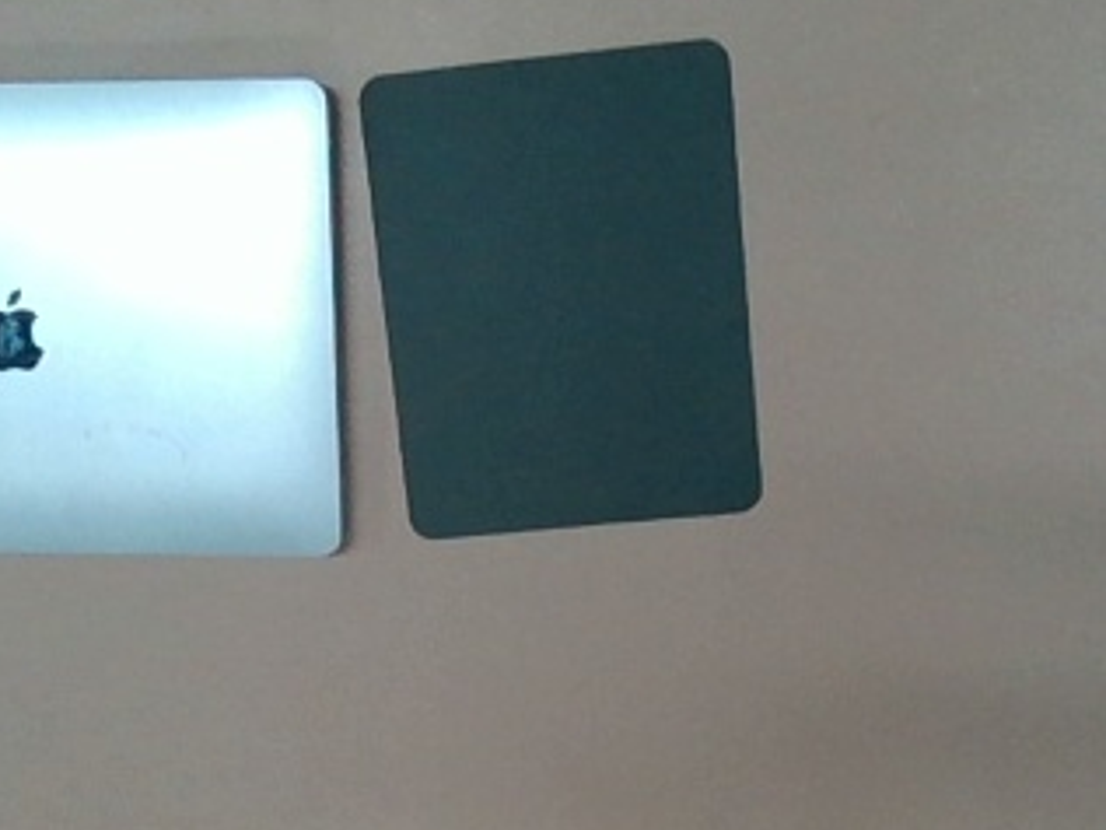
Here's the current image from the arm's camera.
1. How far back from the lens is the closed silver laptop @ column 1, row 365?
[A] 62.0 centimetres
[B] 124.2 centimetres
A
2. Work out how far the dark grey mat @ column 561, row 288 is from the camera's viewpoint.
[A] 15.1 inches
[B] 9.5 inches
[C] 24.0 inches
C
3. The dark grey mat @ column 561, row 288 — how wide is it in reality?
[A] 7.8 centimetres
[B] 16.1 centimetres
B
